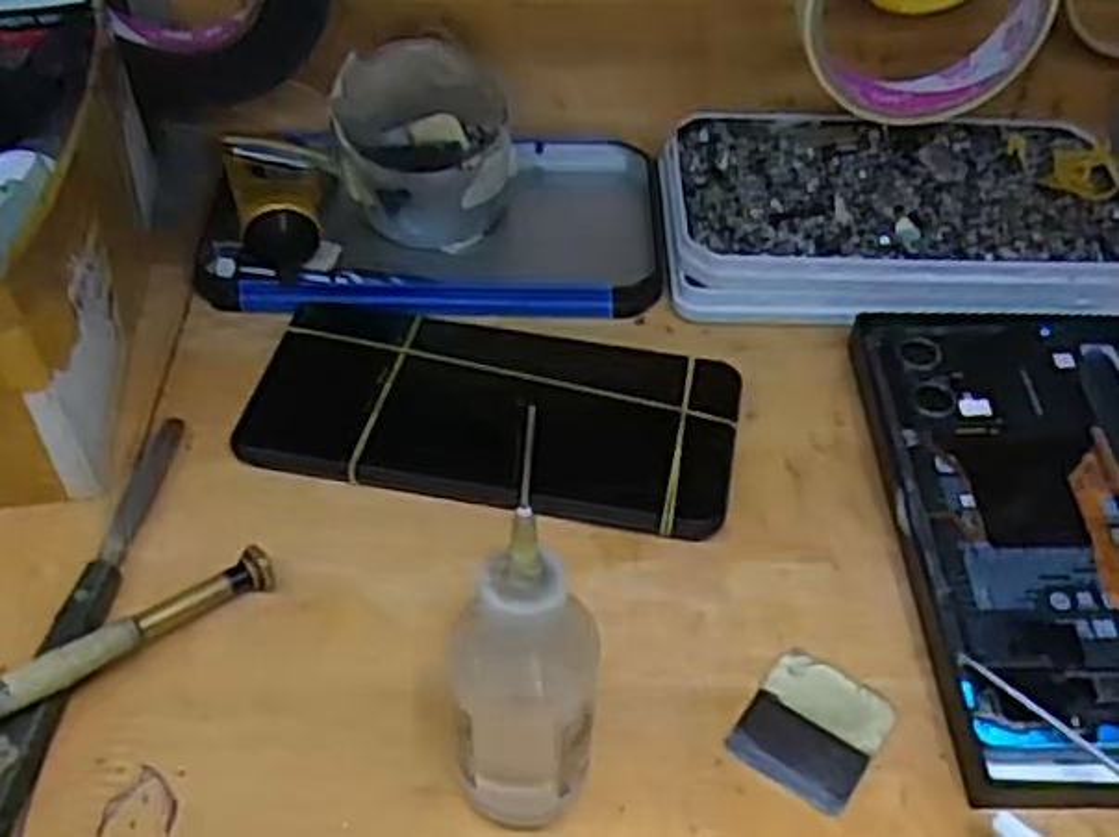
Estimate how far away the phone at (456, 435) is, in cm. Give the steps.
Edges: (259, 377), (732, 454)
Physical size across the line of sight ≈ 16.1 cm
Apparent size = √((732 - 259)² + (454 - 377)²) = 479 px
Focal length ≈ 1160 px
Distance = focal length × physical size / apparent size = 1160 × 16.1 / 479 = 39.0 cm
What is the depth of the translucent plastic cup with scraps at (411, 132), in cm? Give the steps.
Edges: (423, 37), (423, 249)
Physical size across the line of sight ≈ 8.2 cm
Apparent size = 249 - 37 = 212 px
Distance = focal length × physical size / apparent size = 1160 × 8.2 / 212 = 44.9 cm
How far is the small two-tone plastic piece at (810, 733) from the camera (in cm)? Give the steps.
Edges: (753, 695), (868, 766)
Physical size across the line of sight ≈ 3.7 cm
Apparent size = √((868 - 753)² + (766 - 695)²) = 135 px
Distance = focal length × physical size / apparent size = 1160 × 3.7 / 135 = 31.8 cm
